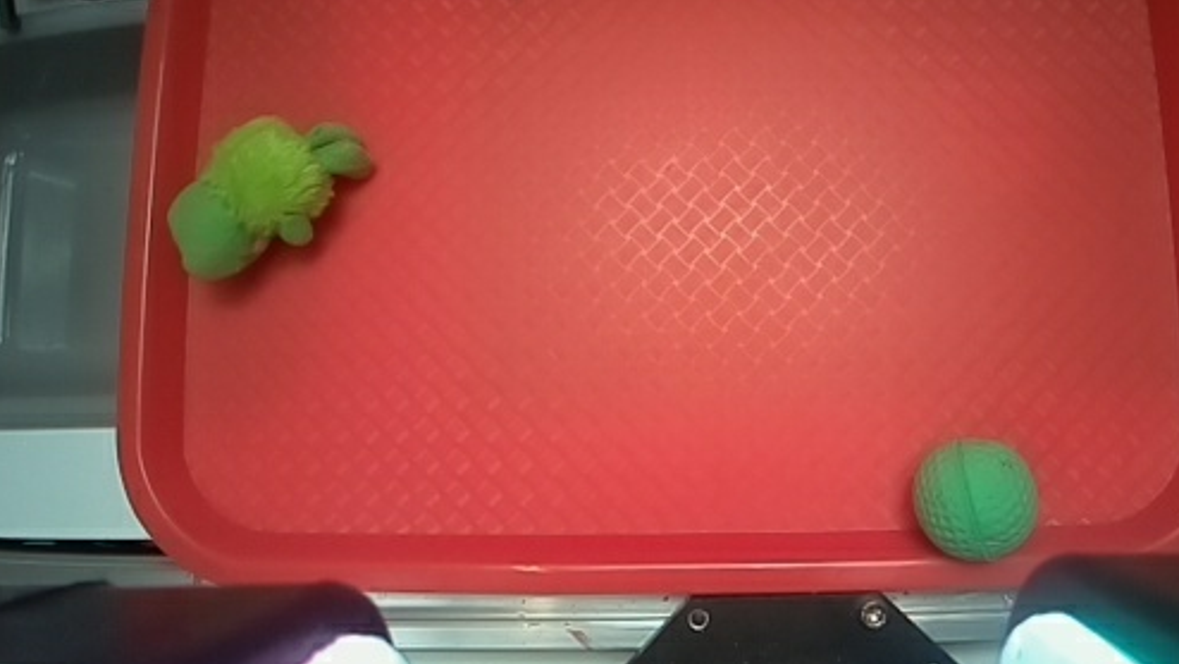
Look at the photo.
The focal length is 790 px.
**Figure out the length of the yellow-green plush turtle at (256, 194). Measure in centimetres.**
7.6 centimetres

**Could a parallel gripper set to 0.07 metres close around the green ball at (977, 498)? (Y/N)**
Y

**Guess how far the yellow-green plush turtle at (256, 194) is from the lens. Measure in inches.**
11.2 inches

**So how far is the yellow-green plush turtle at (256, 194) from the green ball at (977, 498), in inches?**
10.9 inches

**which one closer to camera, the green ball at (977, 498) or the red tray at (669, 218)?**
the green ball

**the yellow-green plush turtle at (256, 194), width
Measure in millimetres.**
49 millimetres

